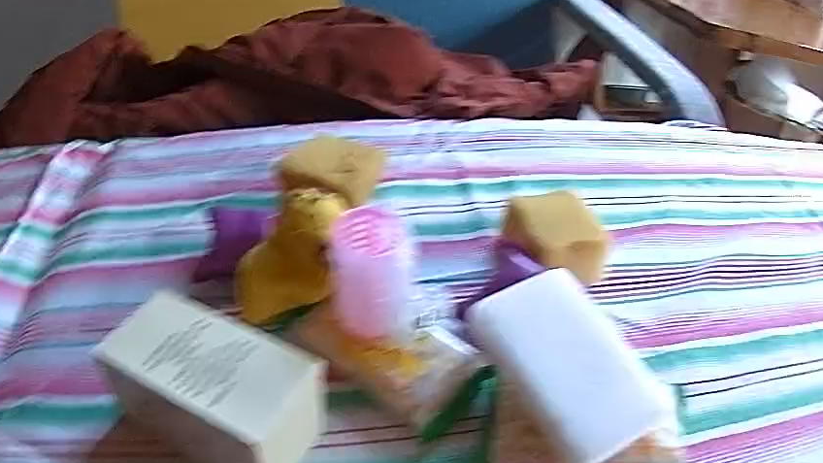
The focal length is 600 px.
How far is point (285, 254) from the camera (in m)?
0.312
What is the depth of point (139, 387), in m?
0.257
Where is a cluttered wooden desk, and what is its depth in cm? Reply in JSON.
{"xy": [734, 14], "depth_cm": 80.0}
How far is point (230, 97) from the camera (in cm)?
59.2
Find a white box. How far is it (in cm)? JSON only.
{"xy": [574, 378], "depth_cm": 25.9}
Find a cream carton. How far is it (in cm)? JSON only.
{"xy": [214, 402], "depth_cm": 24.5}
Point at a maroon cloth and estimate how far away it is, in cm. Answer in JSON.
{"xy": [287, 72], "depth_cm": 58.3}
